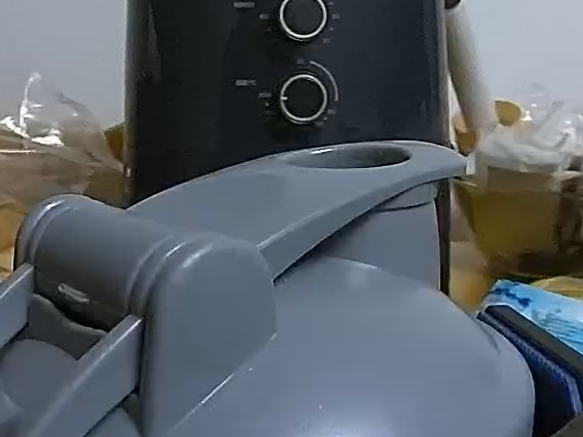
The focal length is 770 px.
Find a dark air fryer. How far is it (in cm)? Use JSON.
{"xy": [244, 62], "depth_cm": 52.5}
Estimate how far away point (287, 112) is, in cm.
51.5
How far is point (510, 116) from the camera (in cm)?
77.2
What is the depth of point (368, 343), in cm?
9.6
